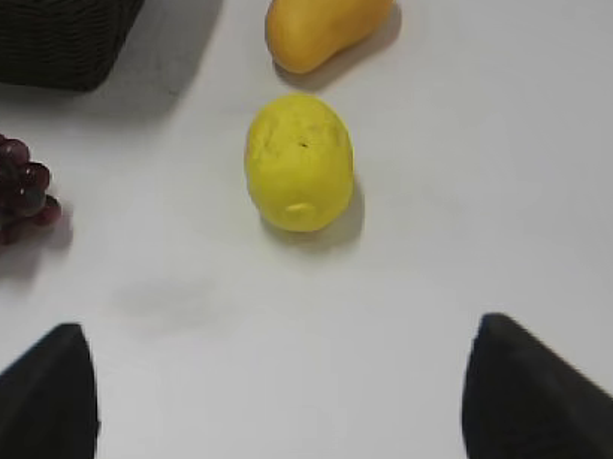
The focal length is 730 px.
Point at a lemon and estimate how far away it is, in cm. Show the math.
Position in the image: (299, 163)
Edges: (299, 94), (299, 230)
Size in pixels = 230 - 94 = 136 px
Physical size ≈ 7.4 cm
Distance from the camera = focal length × physical size / size in pixels = 730 × 7.4 / 136 = 39.7 cm
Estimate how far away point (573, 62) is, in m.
0.487
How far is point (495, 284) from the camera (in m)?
0.391
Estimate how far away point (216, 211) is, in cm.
43.0
